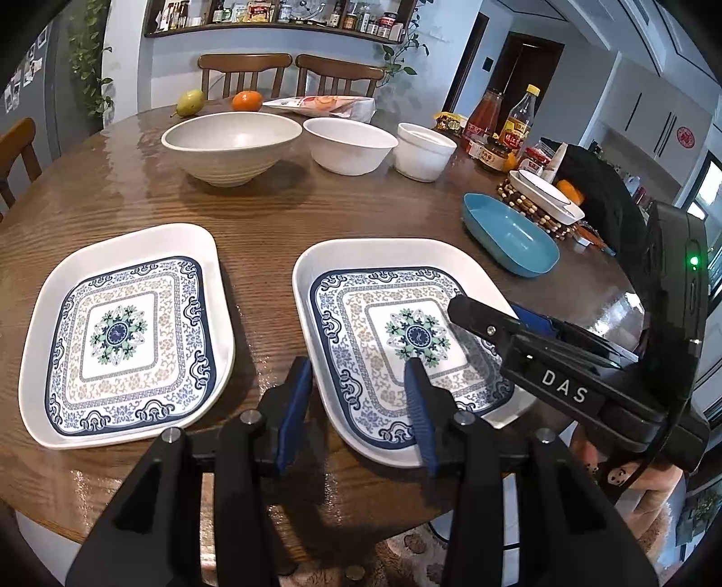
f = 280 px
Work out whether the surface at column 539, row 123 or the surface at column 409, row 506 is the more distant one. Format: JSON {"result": "surface at column 539, row 123"}
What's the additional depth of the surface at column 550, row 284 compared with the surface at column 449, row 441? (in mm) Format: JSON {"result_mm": 194}
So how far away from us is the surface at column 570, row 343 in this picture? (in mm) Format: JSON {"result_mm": 143}
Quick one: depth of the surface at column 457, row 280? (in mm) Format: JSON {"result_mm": 211}
